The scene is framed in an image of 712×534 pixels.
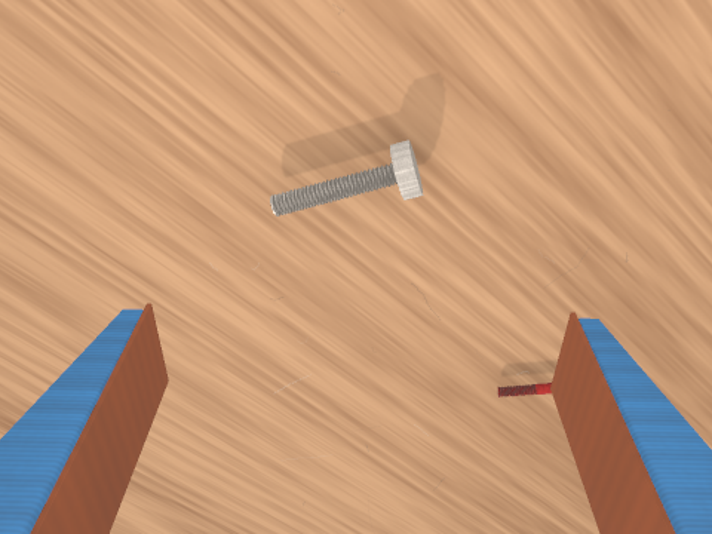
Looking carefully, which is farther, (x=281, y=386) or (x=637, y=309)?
(x=281, y=386)

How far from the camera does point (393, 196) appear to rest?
0.137 m

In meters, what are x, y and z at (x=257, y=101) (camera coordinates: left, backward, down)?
(0.021, -0.127, -0.035)

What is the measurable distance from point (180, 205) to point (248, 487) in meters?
0.102

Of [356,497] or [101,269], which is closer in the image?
[101,269]

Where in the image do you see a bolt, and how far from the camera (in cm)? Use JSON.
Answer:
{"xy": [356, 183], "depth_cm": 12.7}

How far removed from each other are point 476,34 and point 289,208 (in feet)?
0.170

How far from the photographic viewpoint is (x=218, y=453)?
18.8 cm

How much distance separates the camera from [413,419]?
17.6 centimetres

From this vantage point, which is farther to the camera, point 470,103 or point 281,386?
point 281,386

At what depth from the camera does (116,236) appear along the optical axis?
0.480ft

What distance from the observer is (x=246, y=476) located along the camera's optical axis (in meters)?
0.193

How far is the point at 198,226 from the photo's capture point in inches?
5.66

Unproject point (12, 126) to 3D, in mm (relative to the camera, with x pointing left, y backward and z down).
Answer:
(75, -132, -31)

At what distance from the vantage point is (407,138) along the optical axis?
12.9 cm

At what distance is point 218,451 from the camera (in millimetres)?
187

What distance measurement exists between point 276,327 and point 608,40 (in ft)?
0.334

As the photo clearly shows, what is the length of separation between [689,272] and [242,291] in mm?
110
